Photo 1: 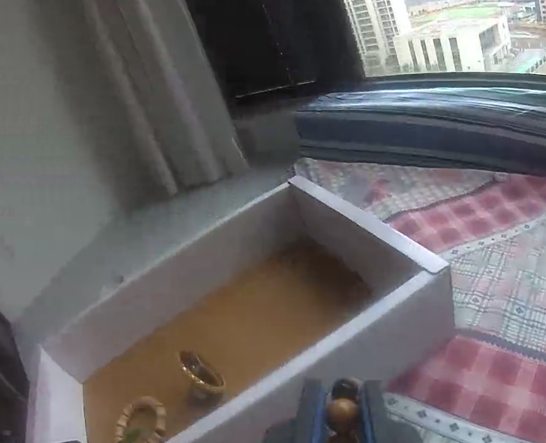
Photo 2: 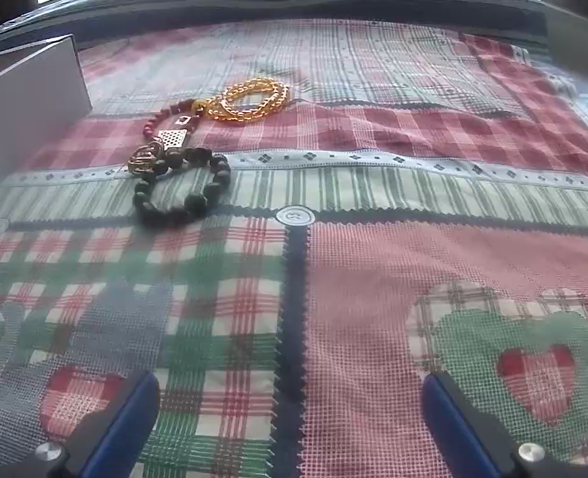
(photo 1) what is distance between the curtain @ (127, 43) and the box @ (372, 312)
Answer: about 0.888 m
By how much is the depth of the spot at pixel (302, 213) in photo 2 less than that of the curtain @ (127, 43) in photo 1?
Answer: 0.617 m
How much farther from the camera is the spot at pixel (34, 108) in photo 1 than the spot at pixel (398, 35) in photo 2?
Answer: 0.353 m
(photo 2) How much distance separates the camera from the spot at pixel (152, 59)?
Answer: about 0.500 m
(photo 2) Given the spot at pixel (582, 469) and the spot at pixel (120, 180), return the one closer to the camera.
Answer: the spot at pixel (582, 469)
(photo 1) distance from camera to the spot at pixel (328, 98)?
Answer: about 0.822 m
